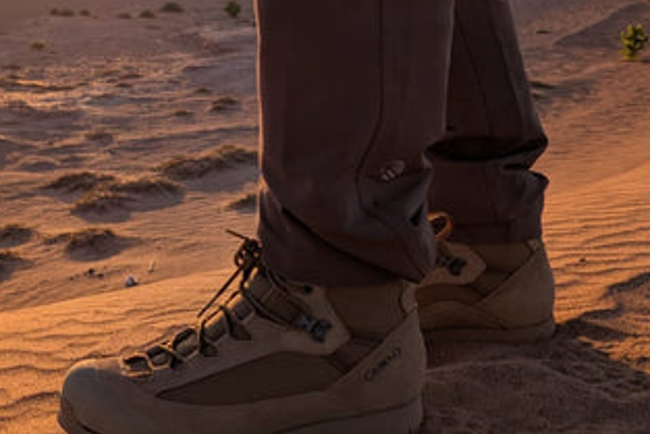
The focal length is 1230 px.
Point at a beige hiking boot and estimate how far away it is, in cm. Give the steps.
Pixel: (260, 376)
Endpoints: (61, 418), (422, 343)
Size in pixels = sqrt((422 - 61)**2 + (418 - 343)**2) = 369 px
Physical size ~ 29.8 cm
Distance = focal length * physical size / size in pixels = 1230 * 29.8 / 369 = 99.3 cm
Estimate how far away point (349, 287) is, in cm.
97.6
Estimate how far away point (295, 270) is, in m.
0.964
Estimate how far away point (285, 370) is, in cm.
98.8
